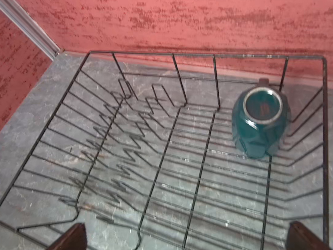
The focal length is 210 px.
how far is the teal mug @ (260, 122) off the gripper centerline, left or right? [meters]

right by 0.098

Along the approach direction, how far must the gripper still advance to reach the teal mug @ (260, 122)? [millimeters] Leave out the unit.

163

